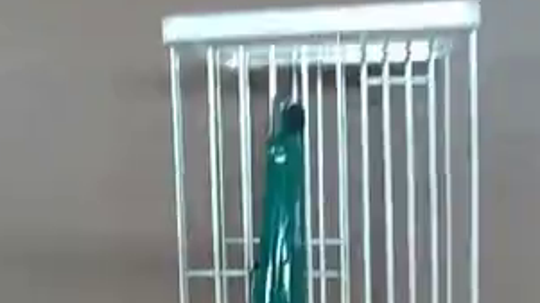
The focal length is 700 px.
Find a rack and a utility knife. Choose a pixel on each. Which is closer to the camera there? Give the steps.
Rack: pixel (458, 208), depth: about 55.4 cm
Utility knife: pixel (282, 244), depth: about 43.8 cm
Depths: 43.8 < 55.4
Closer to the camera: utility knife
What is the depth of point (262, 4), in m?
0.562
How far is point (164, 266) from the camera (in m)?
0.585
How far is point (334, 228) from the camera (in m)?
0.565
